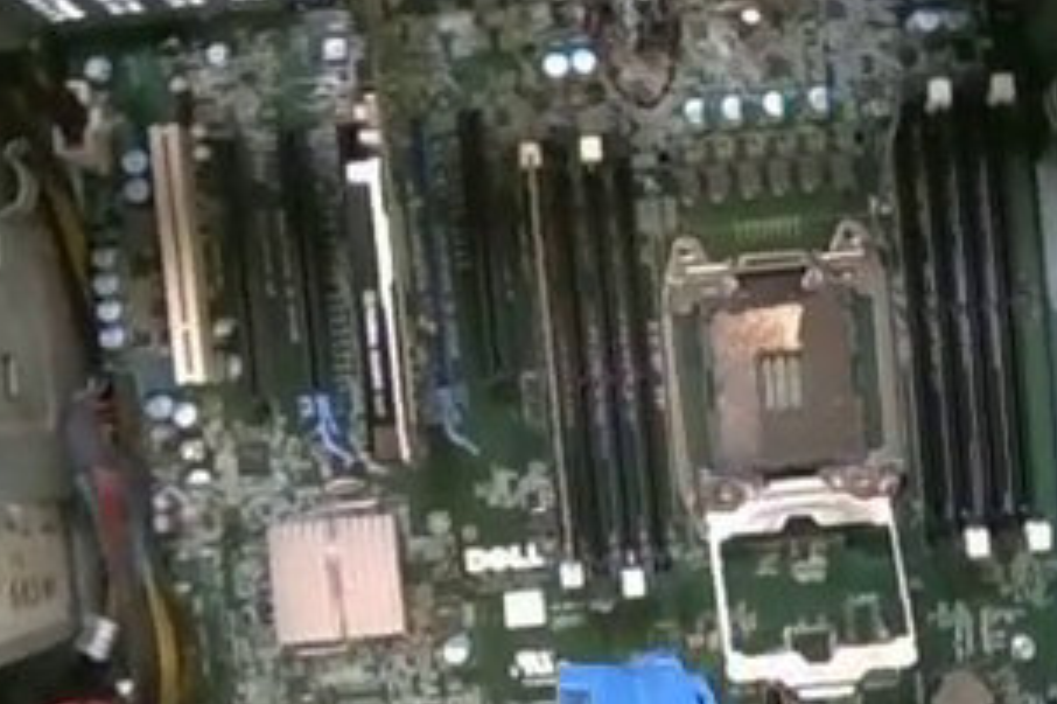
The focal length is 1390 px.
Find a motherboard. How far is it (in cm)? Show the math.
Location: (572, 306)
Endpoints: (139, 424), (1042, 315)
Apparent size = √((1042 - 139)² + (424 - 315)²) = 910 px
Real size ≈ 31.3 cm
Depth = focal length · real size / apparent size = 1390 · 31.3 / 910 = 47.8 cm
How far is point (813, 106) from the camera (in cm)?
47.0
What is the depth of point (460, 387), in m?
0.481
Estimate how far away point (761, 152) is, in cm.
47.2
